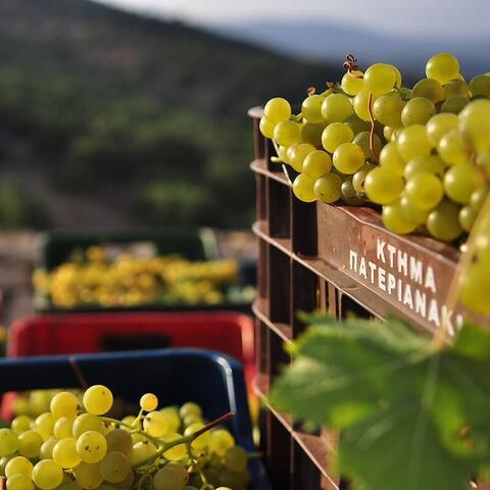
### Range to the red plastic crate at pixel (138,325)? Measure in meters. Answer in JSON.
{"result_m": 1.861}

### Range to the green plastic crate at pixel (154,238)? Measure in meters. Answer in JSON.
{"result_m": 2.733}

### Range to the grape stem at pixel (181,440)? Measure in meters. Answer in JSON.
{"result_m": 1.182}

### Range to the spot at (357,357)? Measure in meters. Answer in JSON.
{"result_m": 0.877}

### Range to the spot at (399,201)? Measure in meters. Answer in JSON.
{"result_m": 1.001}

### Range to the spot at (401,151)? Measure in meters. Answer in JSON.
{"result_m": 0.990}

